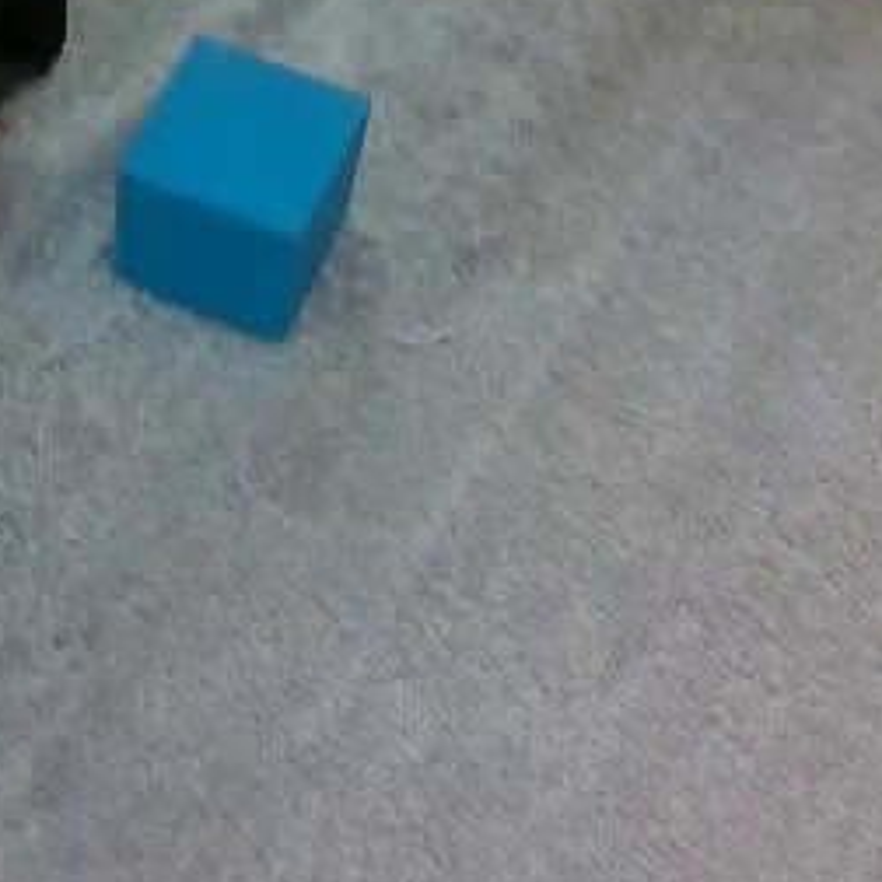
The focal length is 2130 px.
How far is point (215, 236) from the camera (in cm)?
43.3
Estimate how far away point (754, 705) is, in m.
0.412
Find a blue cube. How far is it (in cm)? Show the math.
Position in the image: (239, 166)
Opposite edges: (185, 307), (284, 67)
Apparent span = √((284 − 185)² + (307 − 67)²) = 260 px
Physical span ≈ 5.5 cm
Depth = focal length × physical span ÷ apparent span = 2130 × 5.5 ÷ 260 = 45.1 cm
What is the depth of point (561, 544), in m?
0.430
